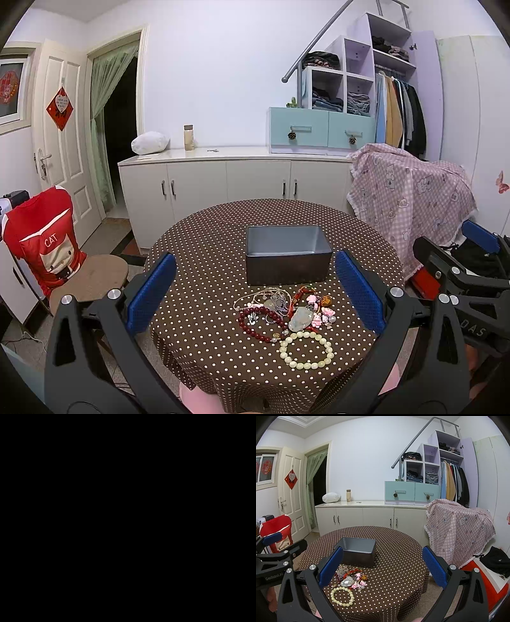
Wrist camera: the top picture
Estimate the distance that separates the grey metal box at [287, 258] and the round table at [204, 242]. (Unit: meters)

about 0.219 m

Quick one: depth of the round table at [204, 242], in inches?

about 17.0 in

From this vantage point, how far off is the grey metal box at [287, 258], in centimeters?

about 29.0 cm

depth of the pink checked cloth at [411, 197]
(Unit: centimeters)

about 68.5 cm

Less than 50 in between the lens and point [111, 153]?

no

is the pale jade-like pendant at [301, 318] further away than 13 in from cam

no

